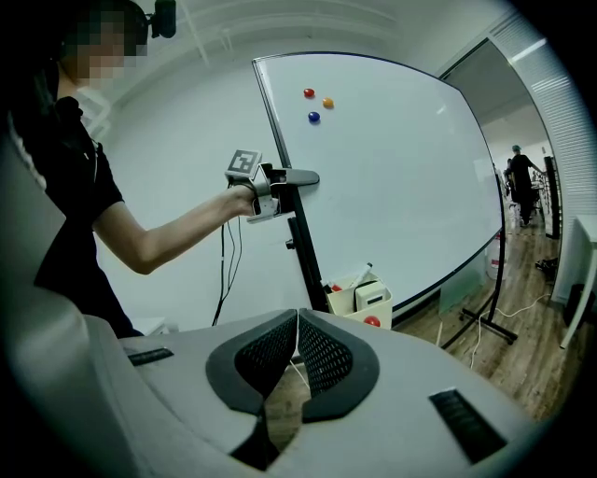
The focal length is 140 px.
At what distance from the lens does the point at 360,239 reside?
0.331 metres

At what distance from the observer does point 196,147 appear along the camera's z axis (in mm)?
841

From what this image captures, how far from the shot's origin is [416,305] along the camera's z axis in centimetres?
105.9

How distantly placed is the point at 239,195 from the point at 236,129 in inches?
39.82

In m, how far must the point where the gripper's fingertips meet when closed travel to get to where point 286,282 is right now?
0.880

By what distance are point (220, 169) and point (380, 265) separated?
1093mm

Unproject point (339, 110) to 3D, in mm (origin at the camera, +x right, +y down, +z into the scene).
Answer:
(109, -348, 302)

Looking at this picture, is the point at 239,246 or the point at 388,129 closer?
the point at 388,129

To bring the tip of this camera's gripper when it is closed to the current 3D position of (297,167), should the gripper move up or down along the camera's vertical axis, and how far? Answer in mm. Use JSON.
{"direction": "up", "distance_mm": 216}

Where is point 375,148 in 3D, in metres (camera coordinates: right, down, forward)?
(0.208, -0.242, 0.320)

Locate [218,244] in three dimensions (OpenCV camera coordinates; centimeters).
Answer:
(-55.2, 4.3, 89.3)

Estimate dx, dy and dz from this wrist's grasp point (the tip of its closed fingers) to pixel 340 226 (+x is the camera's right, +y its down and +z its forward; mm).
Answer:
(106, -80, 219)

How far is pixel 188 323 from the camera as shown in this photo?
876 mm

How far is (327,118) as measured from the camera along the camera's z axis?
0.991 ft

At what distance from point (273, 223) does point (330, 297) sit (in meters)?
0.699

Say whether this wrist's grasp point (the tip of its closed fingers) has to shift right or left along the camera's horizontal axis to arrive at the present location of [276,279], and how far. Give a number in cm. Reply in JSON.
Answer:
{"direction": "left", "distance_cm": 14.8}

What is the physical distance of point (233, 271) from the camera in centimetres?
90.6

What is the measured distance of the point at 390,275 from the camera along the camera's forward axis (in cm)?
34.3

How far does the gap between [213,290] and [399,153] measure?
125.0cm

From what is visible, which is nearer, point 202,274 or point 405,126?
point 405,126

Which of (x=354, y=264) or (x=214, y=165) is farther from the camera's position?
(x=214, y=165)

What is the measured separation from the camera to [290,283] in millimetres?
948

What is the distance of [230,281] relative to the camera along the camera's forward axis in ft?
2.972

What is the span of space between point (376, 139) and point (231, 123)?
1.097m

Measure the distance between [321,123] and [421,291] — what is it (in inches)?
22.69
